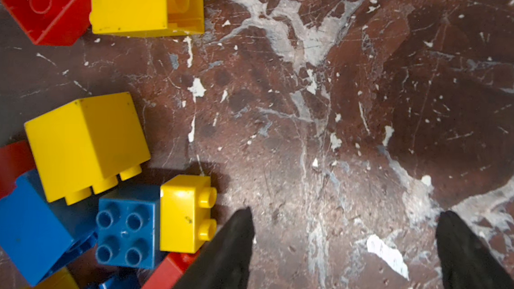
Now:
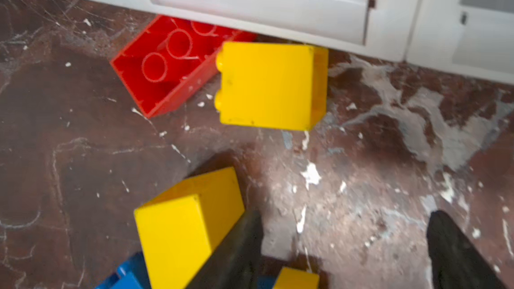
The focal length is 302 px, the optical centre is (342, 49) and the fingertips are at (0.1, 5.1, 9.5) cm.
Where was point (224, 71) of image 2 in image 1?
out of view
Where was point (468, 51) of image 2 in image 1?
out of view
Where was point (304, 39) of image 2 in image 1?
out of view
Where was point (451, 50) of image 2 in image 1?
out of view
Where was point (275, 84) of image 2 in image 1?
out of view
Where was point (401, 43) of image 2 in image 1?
out of view
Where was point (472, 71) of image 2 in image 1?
out of view
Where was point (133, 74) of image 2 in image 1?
[22, 8]
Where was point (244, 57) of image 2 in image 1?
out of view
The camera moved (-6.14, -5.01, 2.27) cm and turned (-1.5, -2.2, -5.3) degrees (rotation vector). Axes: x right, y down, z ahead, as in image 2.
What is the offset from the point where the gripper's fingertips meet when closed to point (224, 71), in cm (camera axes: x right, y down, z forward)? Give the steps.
In image 1: out of view, so can't triangulate
Depth ~ 12.5 cm
Right of the camera = (x - centre x) * depth / focal length = (224 - 342) * 12.5 / 302 = -4.9 cm
Down from the camera = (y - centre y) * depth / focal length = (71 - 49) * 12.5 / 302 = 0.9 cm
From the fingertips = (right, down, depth) - fingertips = (-4.9, 0.9, 12.5) - (0.1, 5.1, 9.5) = (-5.0, -4.2, 3.0) cm
Is that point where the fingertips would close? no
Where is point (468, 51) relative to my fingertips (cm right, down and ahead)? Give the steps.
In image 1: out of view, so can't triangulate
Depth ~ 10.3 cm
Right of the camera = (x - centre x) * depth / focal length = (468 - 342) * 10.3 / 302 = 4.3 cm
Down from the camera = (y - centre y) * depth / focal length = (51 - 49) * 10.3 / 302 = 0.1 cm
From the fingertips = (right, down, depth) - fingertips = (4.3, 0.1, 10.3) - (0.1, 5.1, 9.5) = (4.2, -5.0, 0.8) cm
Is that point where the fingertips would close? no
